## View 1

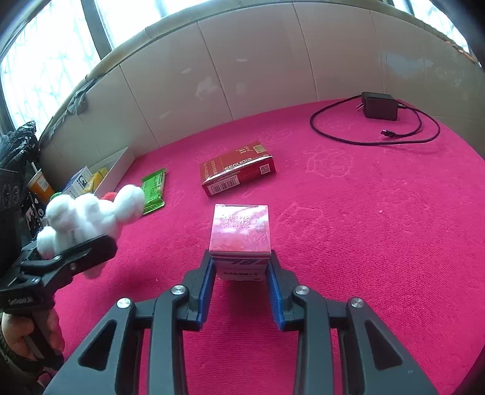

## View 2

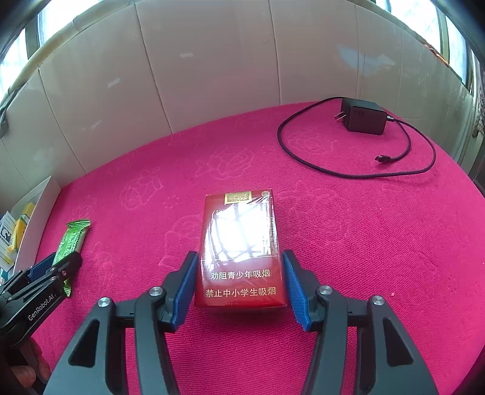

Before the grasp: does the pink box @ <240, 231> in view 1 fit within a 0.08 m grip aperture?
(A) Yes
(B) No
(A)
